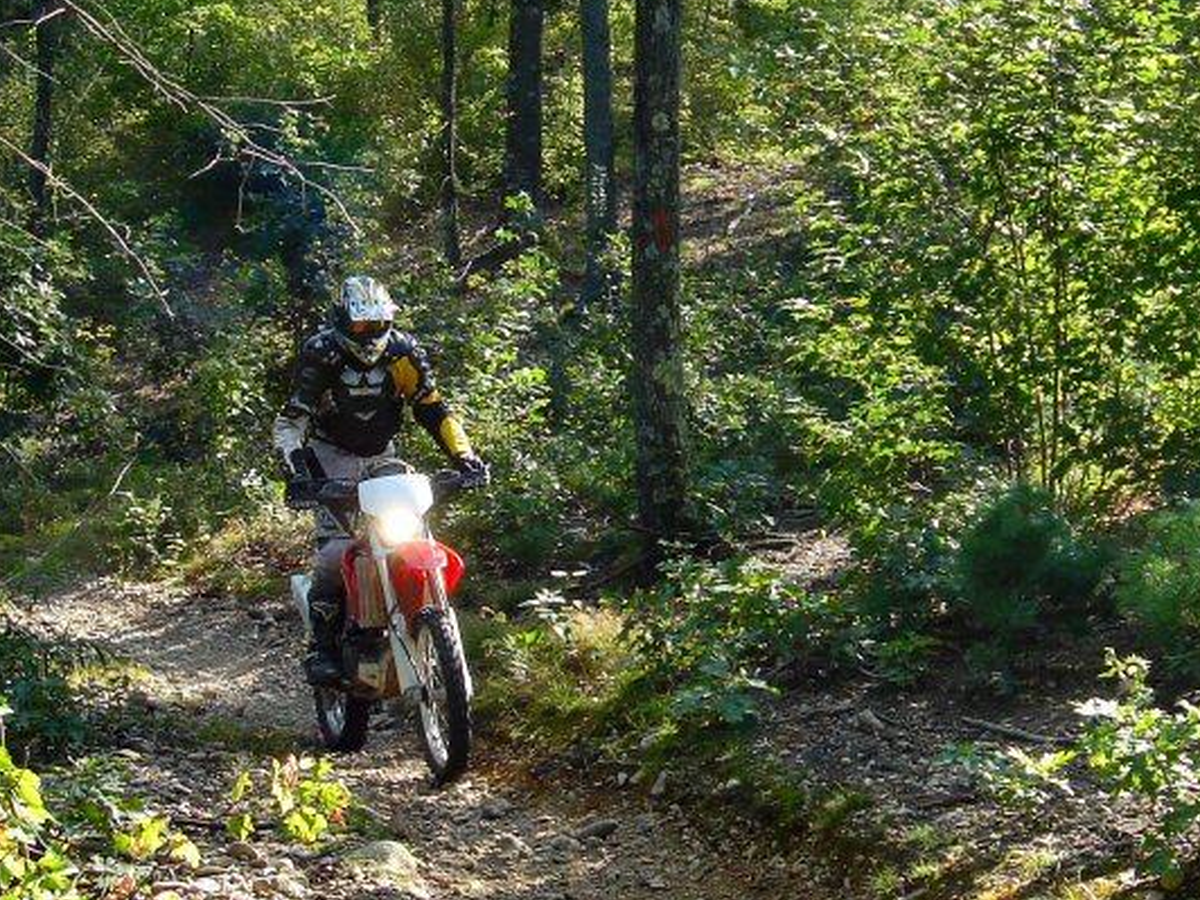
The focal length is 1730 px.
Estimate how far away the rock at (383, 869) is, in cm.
691.8
